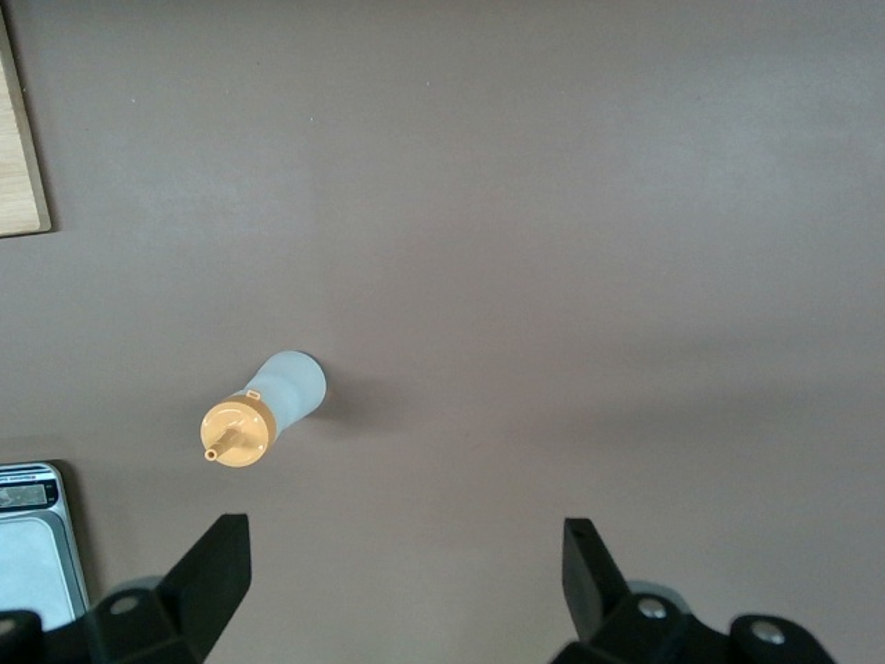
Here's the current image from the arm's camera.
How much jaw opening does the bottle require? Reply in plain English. About 4.4cm.
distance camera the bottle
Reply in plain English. It's 40.5cm away.
